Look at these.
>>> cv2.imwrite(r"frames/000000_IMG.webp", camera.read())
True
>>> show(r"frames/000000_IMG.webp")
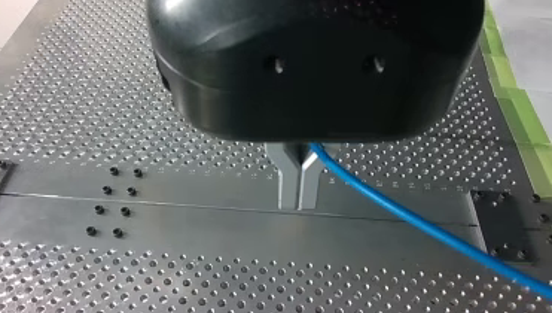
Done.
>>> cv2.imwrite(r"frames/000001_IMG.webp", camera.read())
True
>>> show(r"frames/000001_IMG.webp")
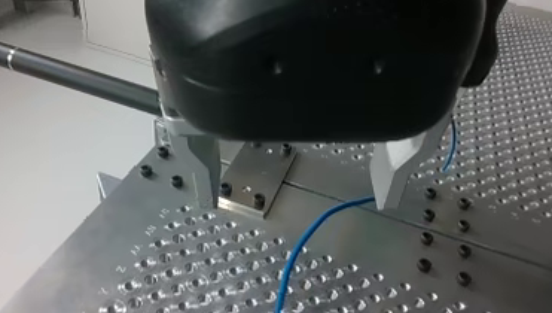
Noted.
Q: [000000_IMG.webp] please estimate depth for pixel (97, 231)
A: approximately 51.0 centimetres
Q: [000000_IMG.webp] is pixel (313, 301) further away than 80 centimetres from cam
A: no
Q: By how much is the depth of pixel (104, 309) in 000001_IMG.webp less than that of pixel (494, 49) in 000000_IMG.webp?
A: 50.6 centimetres
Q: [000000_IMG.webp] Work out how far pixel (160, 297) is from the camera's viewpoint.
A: approximately 45.9 centimetres
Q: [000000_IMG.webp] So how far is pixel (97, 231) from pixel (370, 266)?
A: approximately 31.1 centimetres
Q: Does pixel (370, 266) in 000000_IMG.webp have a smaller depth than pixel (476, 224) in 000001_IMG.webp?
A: no
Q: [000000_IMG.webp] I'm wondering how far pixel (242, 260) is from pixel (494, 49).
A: approximately 58.5 centimetres
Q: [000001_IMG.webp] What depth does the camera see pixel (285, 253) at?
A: approximately 34.3 centimetres
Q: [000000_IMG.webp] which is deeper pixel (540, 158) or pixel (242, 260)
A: pixel (540, 158)
